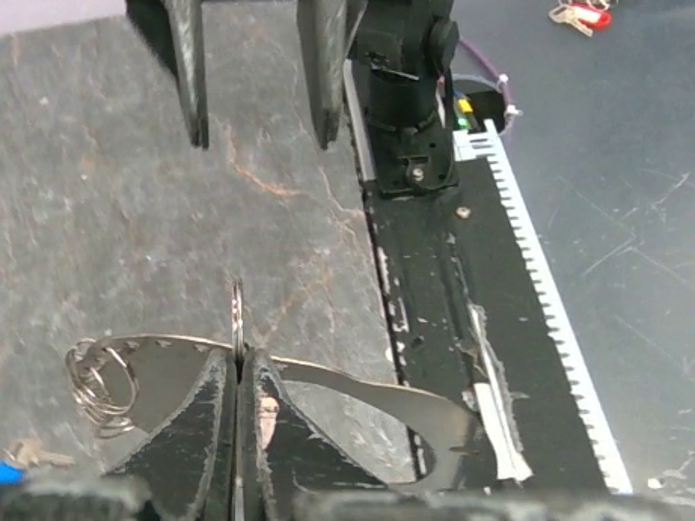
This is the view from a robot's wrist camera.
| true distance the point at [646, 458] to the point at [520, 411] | 3.1 inches |
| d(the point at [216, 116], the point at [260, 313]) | 9.8 inches |
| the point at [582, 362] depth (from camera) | 19.3 inches |
